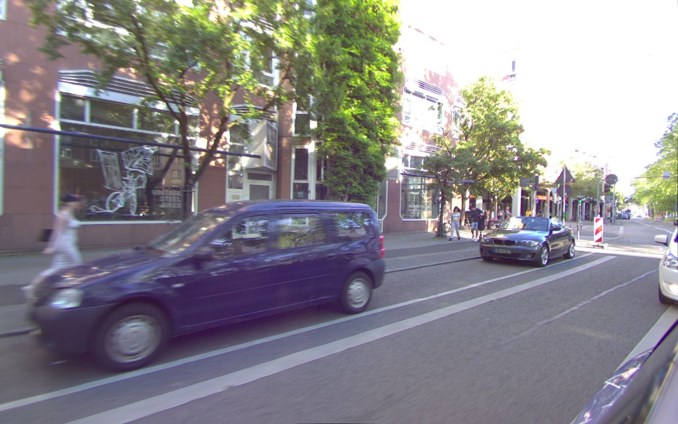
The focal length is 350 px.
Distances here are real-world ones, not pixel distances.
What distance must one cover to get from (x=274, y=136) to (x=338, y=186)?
3096mm

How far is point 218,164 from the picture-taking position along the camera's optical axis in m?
12.9

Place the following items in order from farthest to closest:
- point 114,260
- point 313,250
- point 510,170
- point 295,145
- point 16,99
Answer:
point 510,170, point 295,145, point 16,99, point 313,250, point 114,260

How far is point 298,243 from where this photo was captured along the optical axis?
532 cm

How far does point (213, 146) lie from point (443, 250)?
882 centimetres

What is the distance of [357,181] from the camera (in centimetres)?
1465

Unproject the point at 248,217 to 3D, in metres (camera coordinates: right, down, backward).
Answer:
(-1.15, 0.12, -4.67)

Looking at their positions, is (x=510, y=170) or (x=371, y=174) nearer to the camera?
(x=371, y=174)

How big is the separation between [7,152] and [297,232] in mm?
8768

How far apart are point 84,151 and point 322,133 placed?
25.3ft

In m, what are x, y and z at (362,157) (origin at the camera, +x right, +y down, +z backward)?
(1.15, -2.01, -14.51)

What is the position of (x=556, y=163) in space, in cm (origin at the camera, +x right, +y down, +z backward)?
(2851, -550, -4499)

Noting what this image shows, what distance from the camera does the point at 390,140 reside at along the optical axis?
15.6m

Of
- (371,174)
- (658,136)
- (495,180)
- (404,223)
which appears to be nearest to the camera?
(371,174)

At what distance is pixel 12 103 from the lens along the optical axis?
9.30 meters

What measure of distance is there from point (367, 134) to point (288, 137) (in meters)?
3.18

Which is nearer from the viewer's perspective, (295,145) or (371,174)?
(295,145)

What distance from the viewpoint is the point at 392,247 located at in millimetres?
12815

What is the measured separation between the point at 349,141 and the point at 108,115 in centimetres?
900

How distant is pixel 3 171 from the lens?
9228 mm

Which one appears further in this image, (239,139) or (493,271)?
(239,139)

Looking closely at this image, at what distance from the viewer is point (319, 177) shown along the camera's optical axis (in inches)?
550

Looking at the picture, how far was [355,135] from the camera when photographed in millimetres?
13763
